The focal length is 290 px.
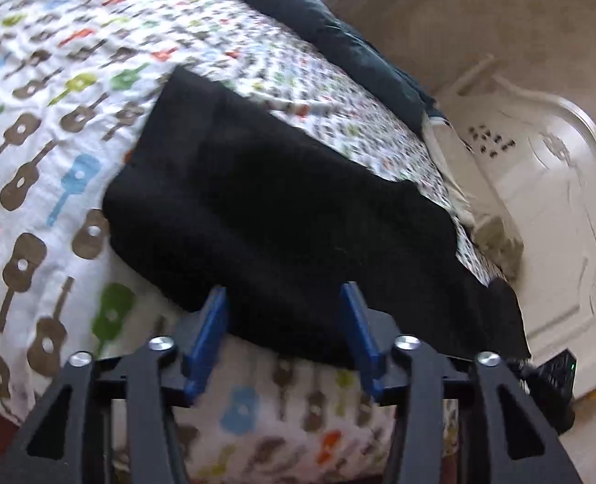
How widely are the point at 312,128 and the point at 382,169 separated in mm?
150

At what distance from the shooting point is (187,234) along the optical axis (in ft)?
0.401

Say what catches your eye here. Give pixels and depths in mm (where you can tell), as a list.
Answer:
- dark teal blanket [305,15]: 553 mm
- black pants [268,214]: 178 mm
- guitar-print bed sheet [9,113]

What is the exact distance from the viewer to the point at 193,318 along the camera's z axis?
3.54 inches

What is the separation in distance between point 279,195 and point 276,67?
11.47 inches

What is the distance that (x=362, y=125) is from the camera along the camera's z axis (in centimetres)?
48.3

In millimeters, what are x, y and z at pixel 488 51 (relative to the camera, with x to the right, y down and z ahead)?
(1110, -1043, 1066)

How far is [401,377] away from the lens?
0.069 m

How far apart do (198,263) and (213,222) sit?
0.028 m

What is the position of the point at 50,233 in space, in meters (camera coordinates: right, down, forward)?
(-0.112, -0.001, 0.093)

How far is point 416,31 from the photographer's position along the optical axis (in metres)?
1.208

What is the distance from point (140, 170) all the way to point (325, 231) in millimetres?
135

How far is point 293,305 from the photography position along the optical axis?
153 mm

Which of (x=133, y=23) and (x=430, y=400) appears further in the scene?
(x=133, y=23)

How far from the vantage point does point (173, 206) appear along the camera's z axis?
0.409 feet

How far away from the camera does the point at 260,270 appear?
0.150 meters

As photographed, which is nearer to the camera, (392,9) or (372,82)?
(372,82)

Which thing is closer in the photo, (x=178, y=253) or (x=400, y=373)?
(x=400, y=373)
